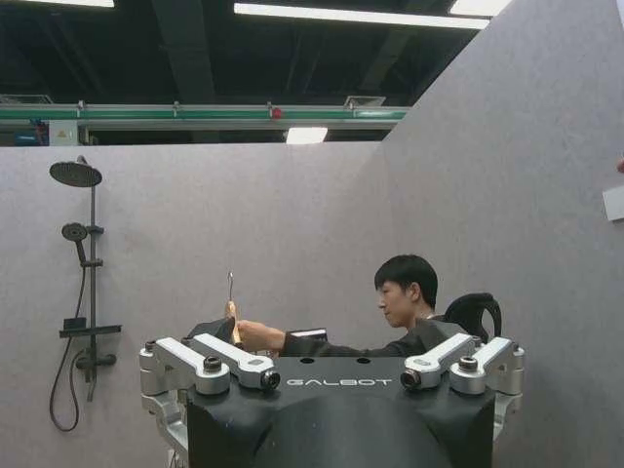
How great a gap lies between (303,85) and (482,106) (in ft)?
11.293

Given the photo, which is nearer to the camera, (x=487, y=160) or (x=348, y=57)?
(x=487, y=160)

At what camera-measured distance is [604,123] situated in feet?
3.079

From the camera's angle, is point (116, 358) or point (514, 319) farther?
point (116, 358)

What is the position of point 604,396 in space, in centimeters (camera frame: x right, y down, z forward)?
(85.2, 51.6, 97.5)

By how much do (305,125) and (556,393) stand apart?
3.355m

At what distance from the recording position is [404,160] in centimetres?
204.9

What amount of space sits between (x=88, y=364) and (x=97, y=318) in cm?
21.9

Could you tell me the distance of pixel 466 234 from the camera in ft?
5.017

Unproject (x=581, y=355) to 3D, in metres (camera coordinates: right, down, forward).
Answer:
(0.832, 0.420, 1.026)

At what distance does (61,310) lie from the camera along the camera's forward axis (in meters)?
1.673

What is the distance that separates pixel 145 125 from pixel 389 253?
267.0 centimetres

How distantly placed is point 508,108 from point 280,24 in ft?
9.711

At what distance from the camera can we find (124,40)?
3.343 meters

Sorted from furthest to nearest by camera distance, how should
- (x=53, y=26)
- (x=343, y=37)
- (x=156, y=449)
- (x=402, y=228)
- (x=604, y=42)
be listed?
(x=343, y=37), (x=53, y=26), (x=402, y=228), (x=156, y=449), (x=604, y=42)

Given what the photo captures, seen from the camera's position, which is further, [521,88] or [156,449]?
[156,449]

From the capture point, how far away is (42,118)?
9.388ft

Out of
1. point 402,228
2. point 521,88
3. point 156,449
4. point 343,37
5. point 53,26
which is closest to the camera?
point 521,88

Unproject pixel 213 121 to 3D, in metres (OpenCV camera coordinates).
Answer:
(-1.029, -1.035, 3.557)

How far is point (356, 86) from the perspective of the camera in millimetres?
4522

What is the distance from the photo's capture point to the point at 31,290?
1662 mm

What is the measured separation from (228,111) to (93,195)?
212.5 centimetres

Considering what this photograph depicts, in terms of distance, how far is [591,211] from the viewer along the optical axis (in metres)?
0.980
